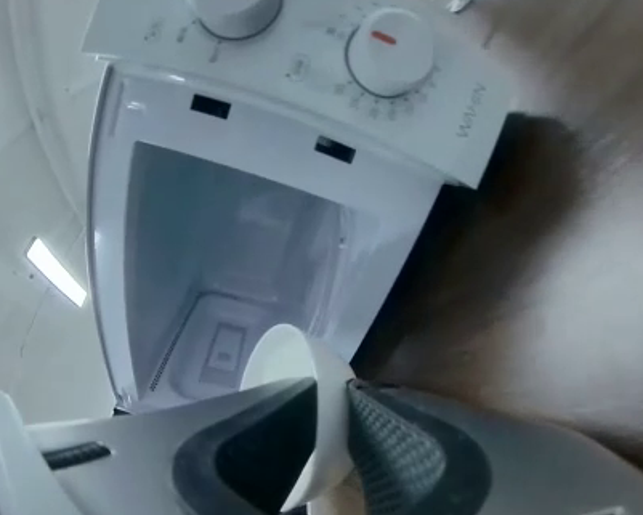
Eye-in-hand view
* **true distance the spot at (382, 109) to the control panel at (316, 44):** 4.5 centimeters
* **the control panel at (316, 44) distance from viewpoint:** 9.1 centimeters
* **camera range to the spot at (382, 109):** 10.9 centimeters
